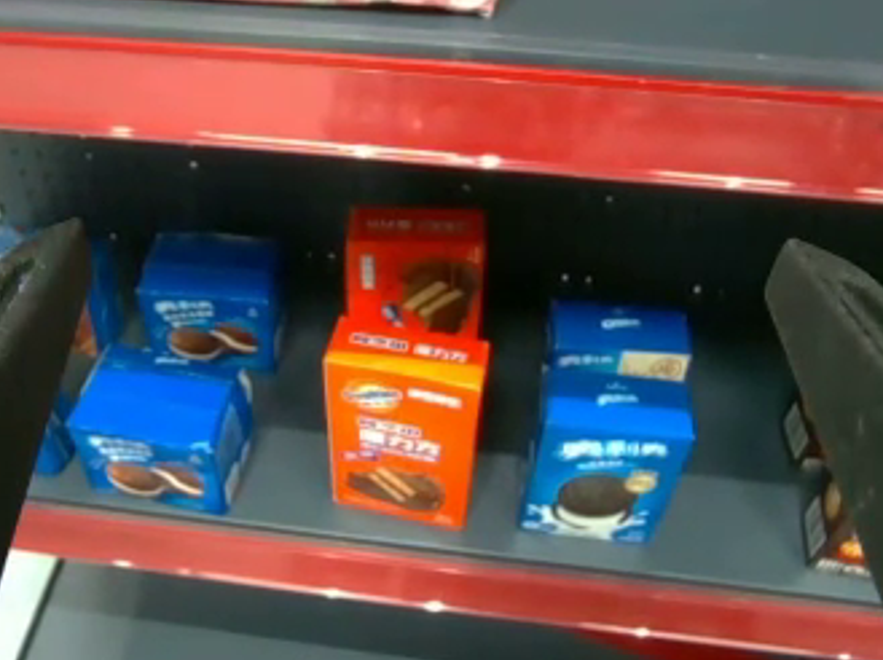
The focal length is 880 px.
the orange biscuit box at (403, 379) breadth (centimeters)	10
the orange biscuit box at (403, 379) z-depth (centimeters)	56
